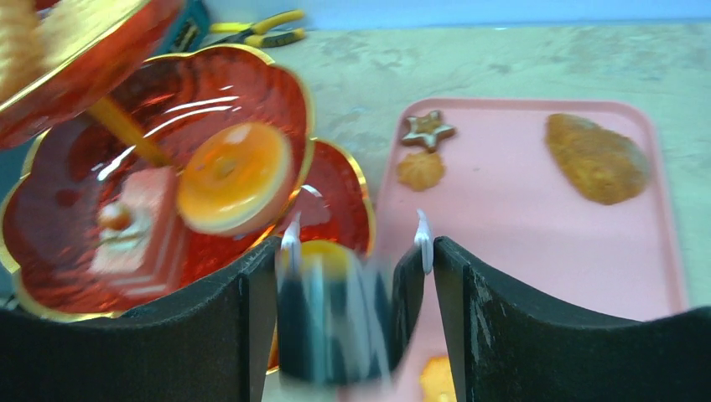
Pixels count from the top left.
- If the orange pastry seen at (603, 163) slid a bit leftward in the camera's view, would the room between it and the gripper become smaller or larger?
- Smaller.
- To set a sponge in the same half of the image as the orange pastry, should the robot put it in the left or right half?
- Right.
- If this photo were printed as a transparency, would the pink tray seen at (591, 251) appear on the left or right when viewed face-down?
- Left.
